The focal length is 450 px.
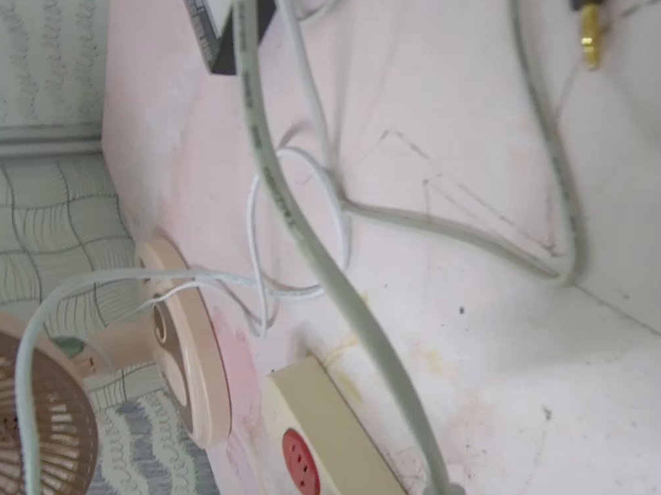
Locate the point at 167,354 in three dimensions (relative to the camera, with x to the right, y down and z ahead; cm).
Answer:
(-15.6, 10.3, 49.0)

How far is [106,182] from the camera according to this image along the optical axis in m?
0.738

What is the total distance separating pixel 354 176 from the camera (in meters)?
0.199

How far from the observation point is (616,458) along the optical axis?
0.358ft

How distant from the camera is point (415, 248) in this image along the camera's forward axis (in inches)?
6.77

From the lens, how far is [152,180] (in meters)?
0.504

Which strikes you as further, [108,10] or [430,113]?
[108,10]

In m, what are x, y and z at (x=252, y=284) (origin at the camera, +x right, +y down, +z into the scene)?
(-0.050, 0.025, 0.328)

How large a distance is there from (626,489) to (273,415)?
0.196 m

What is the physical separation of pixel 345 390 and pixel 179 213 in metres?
0.265

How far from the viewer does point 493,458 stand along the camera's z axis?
0.154 m

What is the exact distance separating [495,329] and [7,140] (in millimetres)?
718

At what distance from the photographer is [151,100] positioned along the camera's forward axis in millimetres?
443

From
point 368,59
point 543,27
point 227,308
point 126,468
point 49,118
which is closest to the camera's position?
point 543,27

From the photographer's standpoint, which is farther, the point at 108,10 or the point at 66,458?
the point at 108,10

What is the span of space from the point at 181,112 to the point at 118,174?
30.9cm

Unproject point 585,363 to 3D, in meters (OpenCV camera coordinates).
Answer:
(0.074, 0.031, 0.114)

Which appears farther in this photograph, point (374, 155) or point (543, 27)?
point (374, 155)

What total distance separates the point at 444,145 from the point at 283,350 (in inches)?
7.96

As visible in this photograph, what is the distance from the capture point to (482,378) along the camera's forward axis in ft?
0.498

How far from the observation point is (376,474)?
21.9cm

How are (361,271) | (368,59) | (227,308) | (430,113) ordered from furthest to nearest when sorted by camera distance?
(227,308), (361,271), (368,59), (430,113)

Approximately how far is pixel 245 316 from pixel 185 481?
0.401 m
